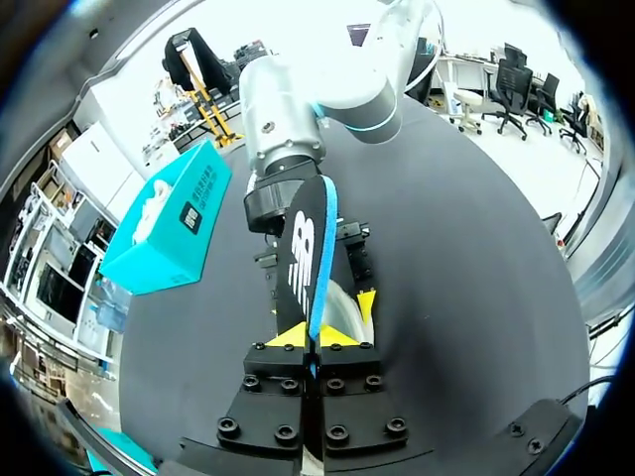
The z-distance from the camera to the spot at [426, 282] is 23.7 cm.
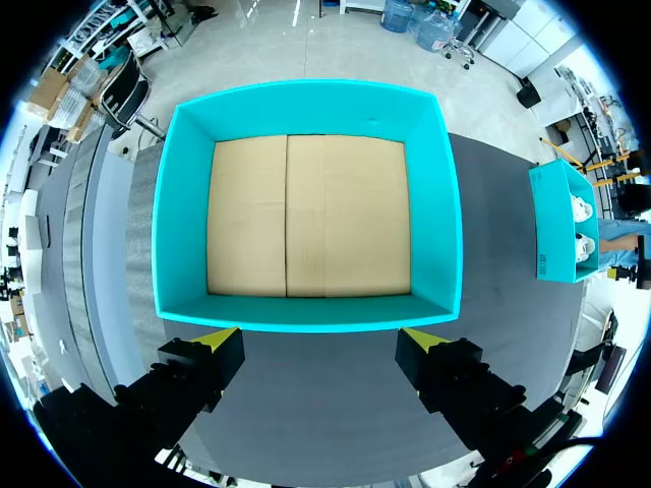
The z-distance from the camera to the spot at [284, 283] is 34.0 cm.
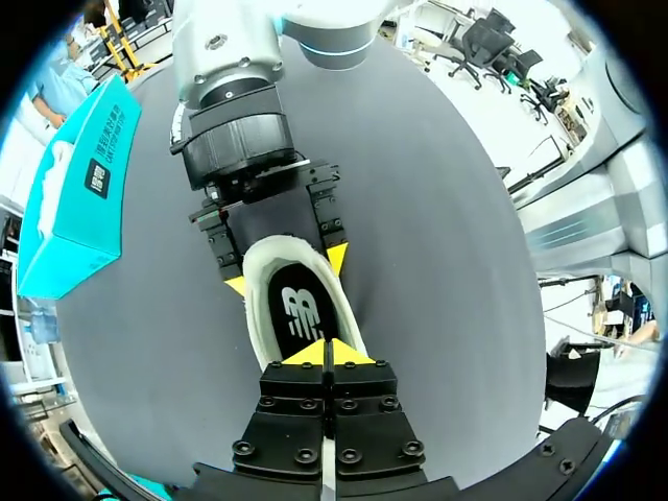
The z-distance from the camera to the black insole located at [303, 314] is 19.4 cm.
